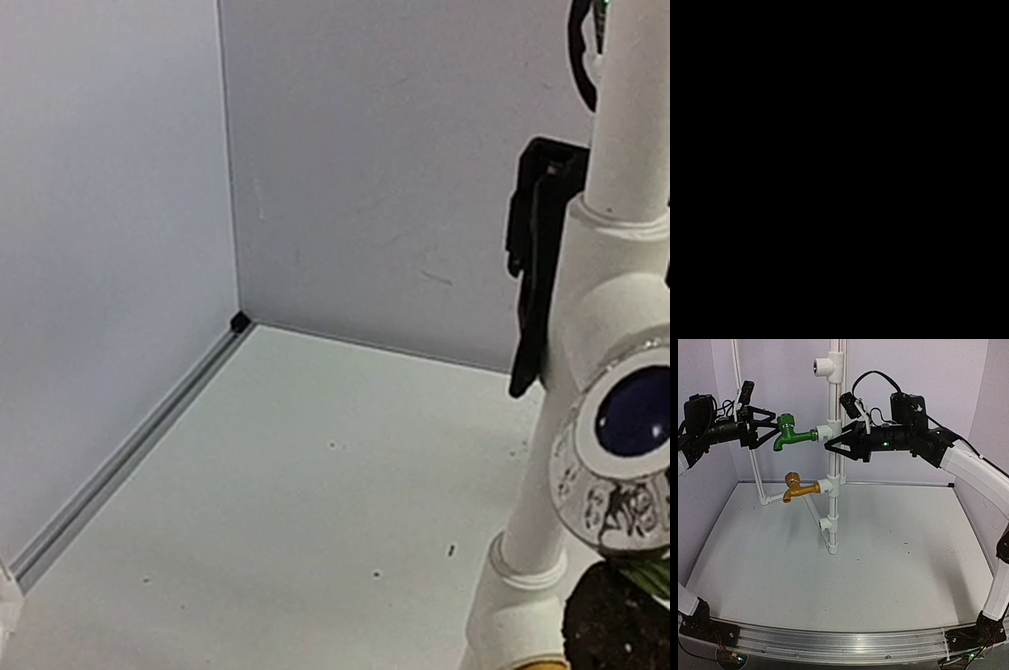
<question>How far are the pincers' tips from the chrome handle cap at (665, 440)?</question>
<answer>0.076 meters</answer>
